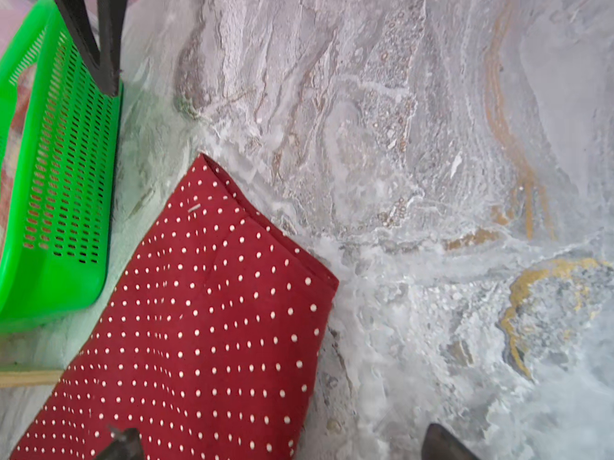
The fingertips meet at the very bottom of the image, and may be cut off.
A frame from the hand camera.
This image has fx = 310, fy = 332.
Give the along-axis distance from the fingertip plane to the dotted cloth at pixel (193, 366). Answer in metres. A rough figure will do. Around 0.10 metres forward.
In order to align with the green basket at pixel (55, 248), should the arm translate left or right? I'm going with left.
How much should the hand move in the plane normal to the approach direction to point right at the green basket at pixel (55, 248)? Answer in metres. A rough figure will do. Go 0.21 metres left and 0.03 metres down.
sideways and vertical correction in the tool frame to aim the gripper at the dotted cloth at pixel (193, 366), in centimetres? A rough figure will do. Move 6 centimetres left and 7 centimetres down.
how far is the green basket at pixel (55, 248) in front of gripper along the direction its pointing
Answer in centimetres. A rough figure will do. Estimated 20 centimetres.
